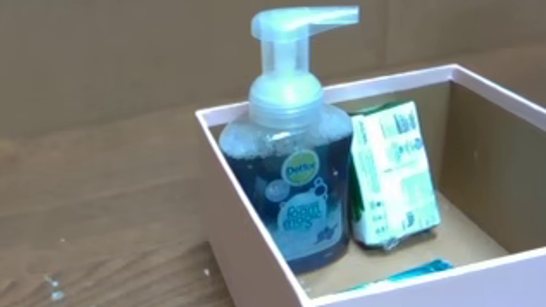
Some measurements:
depth reading for point (69, 30) = 21.6 inches.
depth reading for point (188, 290) = 14.2 inches.
depth reading for point (514, 168) = 14.5 inches.
depth reading for point (533, 99) = 23.6 inches.
depth reading for point (517, 281) = 9.1 inches.
depth reading for point (47, 300) = 13.8 inches.
